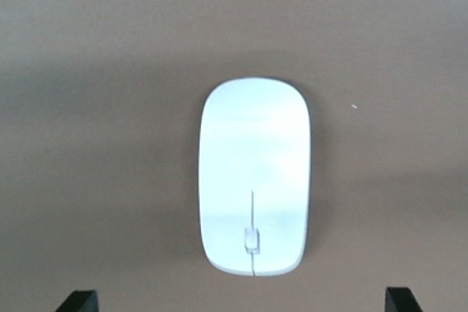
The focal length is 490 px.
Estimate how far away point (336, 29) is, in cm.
25.2
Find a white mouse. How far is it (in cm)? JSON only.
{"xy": [255, 119], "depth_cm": 25.1}
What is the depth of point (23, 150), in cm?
27.0
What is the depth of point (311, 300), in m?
0.289
